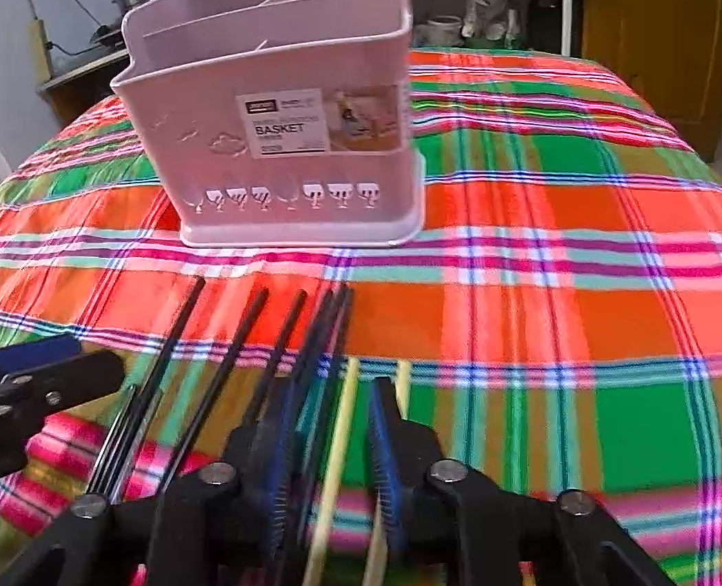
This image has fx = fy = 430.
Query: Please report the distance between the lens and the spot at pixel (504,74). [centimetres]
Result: About 36.8 cm from the camera.
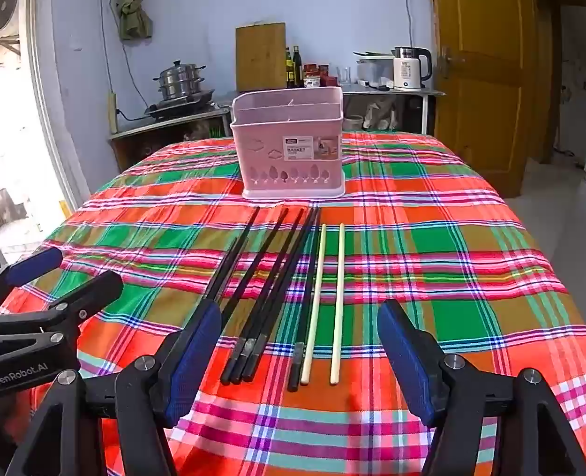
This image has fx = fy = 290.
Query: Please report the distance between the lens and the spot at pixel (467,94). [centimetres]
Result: About 129.8 cm from the camera.
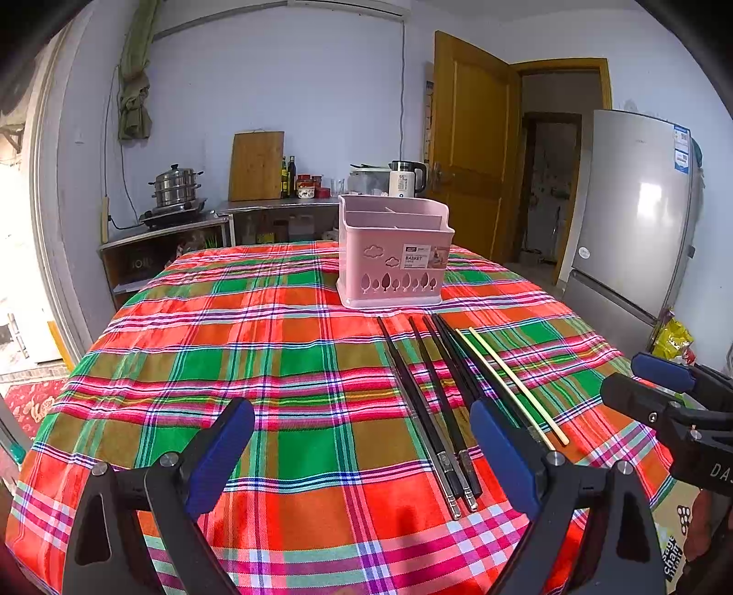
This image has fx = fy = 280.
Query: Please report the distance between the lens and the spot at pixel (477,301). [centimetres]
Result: About 40.8 cm from the camera.
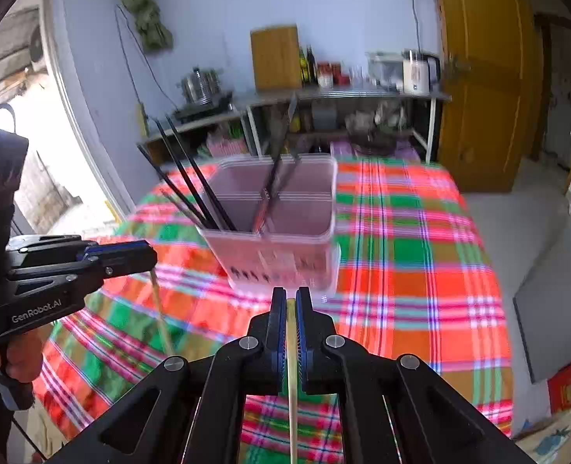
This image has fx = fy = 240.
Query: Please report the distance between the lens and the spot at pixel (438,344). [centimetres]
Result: About 20.4 cm from the camera.
